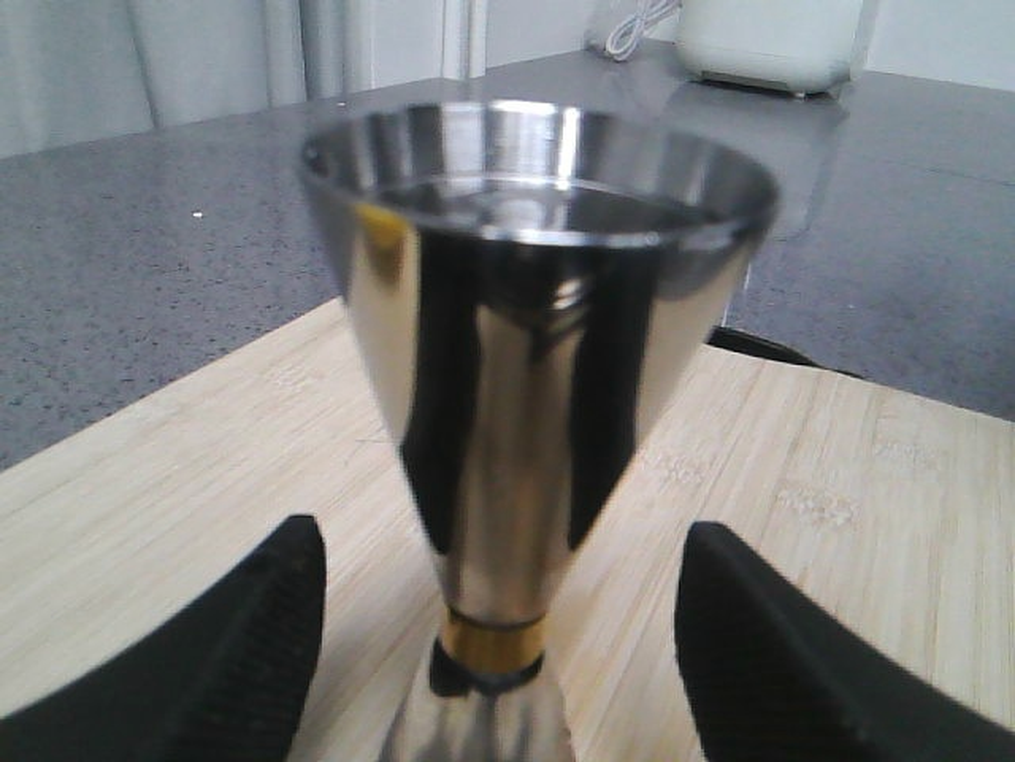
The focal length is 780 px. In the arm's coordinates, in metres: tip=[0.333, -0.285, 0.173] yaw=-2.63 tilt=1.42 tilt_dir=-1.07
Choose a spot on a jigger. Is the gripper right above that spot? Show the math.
Jigger: pixel (532, 351)
Where the gripper would land: (505, 571)
Offset right in the picture ≈ -0.001 m
Offset up in the picture ≈ -0.026 m (as if seen from straight overhead; perspective puts the point's pixel above the landing spot)
Picture right, in the arm's axes = (cos(yaw), sin(yaw)) = (cos(-2.63), sin(-2.63)) = (-0.872, -0.490)
Picture up, in the arm's axes = (-sin(yaw), cos(yaw)) = (0.490, -0.872)
Move = offset right × picture right + offset up × picture up = -0.001 × (-0.872, -0.490) + (-0.026) × (0.490, -0.872) = (-0.012, 0.023) m
Goal = tip + move = (0.333, -0.285) + (-0.012, 0.023) = (0.321, -0.262) m
Length of the move = √((-0.012)² + 0.023²) = 0.026 m
Lined up (within 0.02 m)? 0.026 ≥ 0.02, so no
